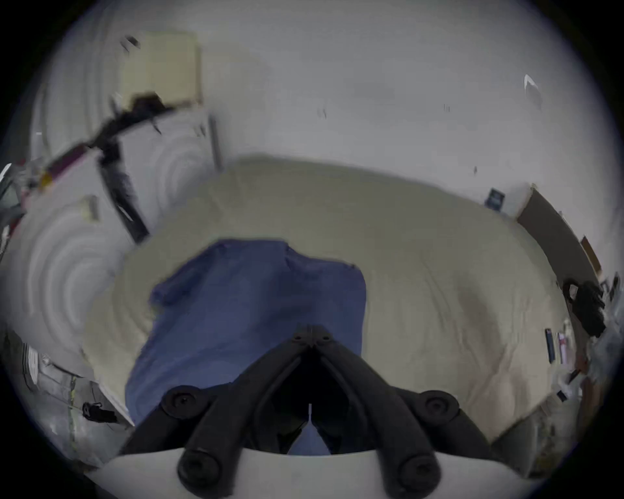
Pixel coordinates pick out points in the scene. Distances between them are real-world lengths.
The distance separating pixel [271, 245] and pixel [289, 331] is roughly 21.5cm.
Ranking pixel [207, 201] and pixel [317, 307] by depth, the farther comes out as pixel [207, 201].
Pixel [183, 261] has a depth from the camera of 38.8cm.
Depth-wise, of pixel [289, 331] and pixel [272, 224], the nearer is pixel [289, 331].
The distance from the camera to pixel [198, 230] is 46.7cm.
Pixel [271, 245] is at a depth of 44.2cm.
